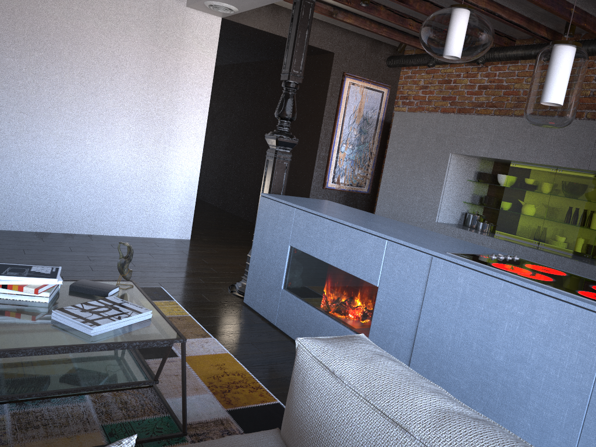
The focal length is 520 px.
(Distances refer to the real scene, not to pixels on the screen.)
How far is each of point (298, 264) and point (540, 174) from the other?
2.76 meters

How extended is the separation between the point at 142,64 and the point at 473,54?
144 inches

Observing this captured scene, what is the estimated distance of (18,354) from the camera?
66.5 inches

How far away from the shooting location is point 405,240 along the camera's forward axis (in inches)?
101

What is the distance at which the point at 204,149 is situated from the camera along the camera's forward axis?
9.48 m

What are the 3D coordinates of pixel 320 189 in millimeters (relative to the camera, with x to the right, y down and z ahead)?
(287, -479, 6613)

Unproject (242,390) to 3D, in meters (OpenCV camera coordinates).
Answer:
(-0.27, 0.79, 2.50)

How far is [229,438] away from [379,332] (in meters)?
1.32

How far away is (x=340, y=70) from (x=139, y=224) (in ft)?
10.0

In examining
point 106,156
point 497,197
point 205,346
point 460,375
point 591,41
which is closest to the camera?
point 460,375

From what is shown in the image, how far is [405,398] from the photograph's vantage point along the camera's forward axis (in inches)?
48.5

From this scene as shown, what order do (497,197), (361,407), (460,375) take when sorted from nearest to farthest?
(361,407), (460,375), (497,197)

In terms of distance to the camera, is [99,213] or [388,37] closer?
[99,213]

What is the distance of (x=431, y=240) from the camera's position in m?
2.71

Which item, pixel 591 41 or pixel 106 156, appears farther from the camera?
pixel 106 156

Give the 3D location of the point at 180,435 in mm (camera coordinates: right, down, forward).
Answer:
(-457, 810, 2003)

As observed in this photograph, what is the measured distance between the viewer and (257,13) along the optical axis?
5.66 m

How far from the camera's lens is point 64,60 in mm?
4762

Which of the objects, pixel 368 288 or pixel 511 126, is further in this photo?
pixel 511 126

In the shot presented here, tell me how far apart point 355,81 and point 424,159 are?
1595 mm

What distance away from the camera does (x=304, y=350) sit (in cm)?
148

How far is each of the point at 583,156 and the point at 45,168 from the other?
4.72 metres

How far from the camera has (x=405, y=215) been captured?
5.69m
